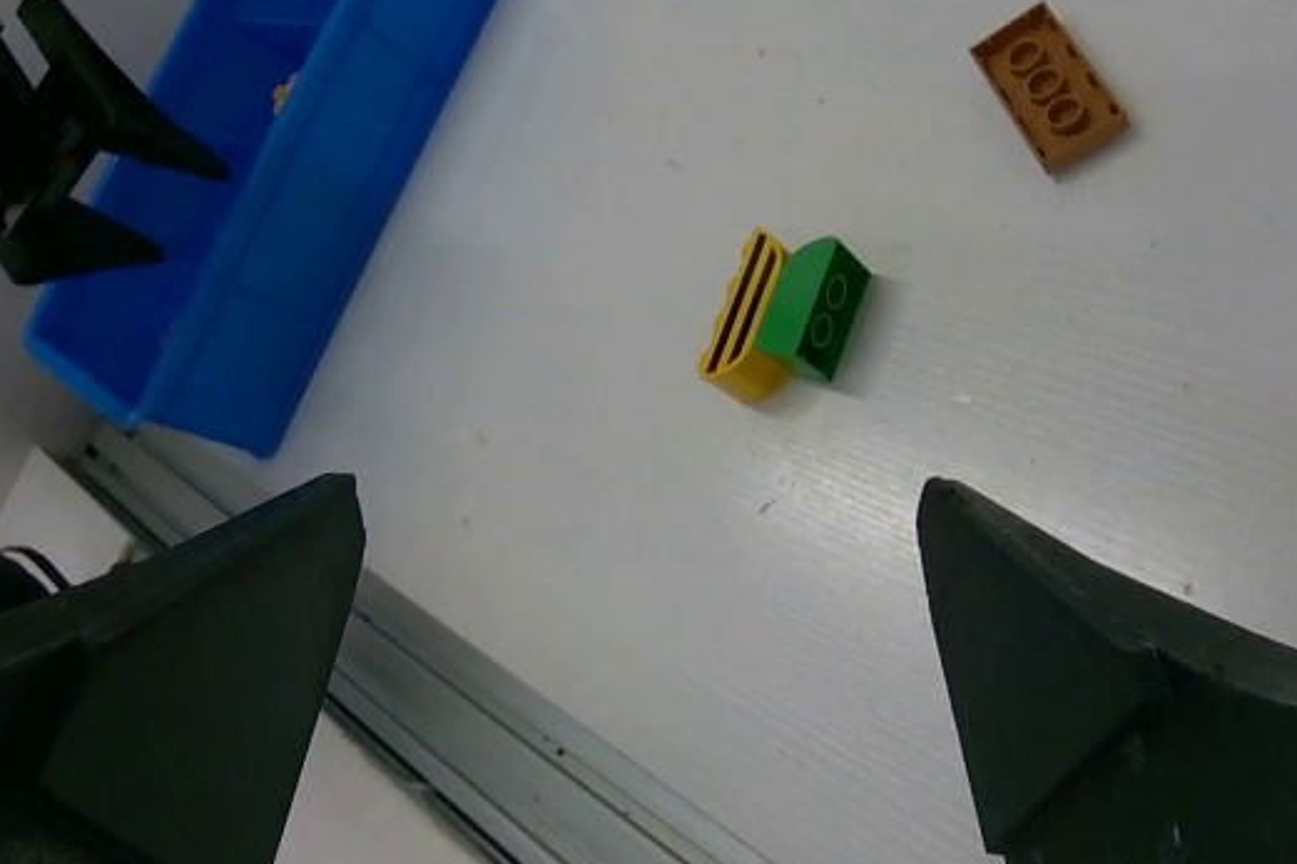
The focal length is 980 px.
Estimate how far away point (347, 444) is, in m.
0.532
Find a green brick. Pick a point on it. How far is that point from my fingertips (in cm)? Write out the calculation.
Where the fingertips would meet: at (635, 502), depth ≈ 14.9 cm
Green brick: at (820, 290), depth ≈ 35.6 cm
Ahead = object depth - fingertip depth = 35.6 - 14.9 = 20.7 cm
Right of the fingertips ≈ 5.9 cm
Down from the fingertips ≈ -5.0 cm
Total distance = √(ahead² + right² + down²) = √(20.7² + 5.9² + (-5.0)²) = 22.1 cm
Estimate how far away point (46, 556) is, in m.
0.672
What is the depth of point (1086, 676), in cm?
8.9
